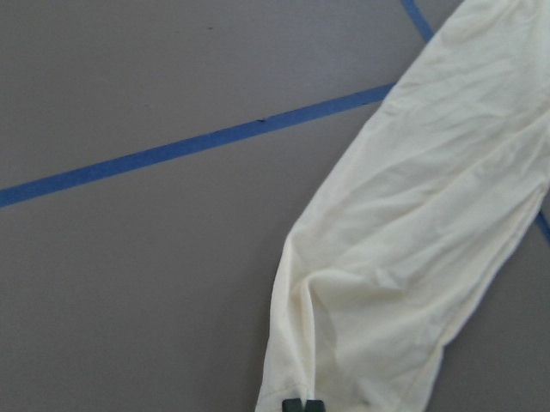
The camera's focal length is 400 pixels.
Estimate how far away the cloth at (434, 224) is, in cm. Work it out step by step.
Actual span ≈ 10.8 cm
Edges: (334, 167), (502, 263)
Span in pixels = √((502 - 334)² + (263 - 167)²) = 193 px
Distance = focal length × actual span / span in pixels = 400 × 10.8 / 193 = 22.4 cm
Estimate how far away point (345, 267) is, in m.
0.21
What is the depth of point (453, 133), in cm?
25.0
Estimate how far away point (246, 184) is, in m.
0.23
